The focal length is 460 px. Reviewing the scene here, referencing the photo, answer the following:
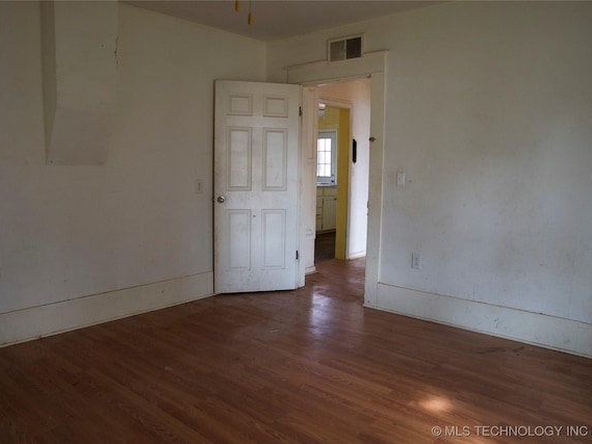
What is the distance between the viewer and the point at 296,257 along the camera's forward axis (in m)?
4.79

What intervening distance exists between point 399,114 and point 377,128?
222mm

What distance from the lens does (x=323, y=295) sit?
4.60 meters

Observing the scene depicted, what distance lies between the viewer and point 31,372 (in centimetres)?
280

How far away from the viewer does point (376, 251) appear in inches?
165

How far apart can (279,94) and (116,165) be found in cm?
173

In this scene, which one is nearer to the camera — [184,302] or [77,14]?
[77,14]

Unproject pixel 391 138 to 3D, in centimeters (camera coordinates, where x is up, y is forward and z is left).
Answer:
(72, 402, -83)

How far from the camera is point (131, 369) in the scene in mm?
2880

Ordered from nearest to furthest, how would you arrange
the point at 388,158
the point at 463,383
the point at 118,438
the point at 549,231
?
the point at 118,438, the point at 463,383, the point at 549,231, the point at 388,158

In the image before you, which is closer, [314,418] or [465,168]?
[314,418]

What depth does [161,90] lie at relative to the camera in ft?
13.1

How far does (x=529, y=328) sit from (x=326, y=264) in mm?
2947

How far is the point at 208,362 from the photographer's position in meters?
3.00

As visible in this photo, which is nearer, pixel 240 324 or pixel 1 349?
pixel 1 349

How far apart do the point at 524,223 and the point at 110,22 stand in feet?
10.7

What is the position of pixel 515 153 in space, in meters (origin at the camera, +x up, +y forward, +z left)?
(0.50, 3.39, -1.60)

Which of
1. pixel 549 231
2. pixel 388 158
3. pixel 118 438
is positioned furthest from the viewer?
pixel 388 158

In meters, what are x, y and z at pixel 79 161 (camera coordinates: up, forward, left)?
(0.46, 3.49, 1.65)

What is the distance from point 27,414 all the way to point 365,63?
11.7 feet

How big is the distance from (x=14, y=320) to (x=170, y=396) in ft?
4.92

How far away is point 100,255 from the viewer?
3.71m

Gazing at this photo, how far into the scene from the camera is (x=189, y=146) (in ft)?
14.0
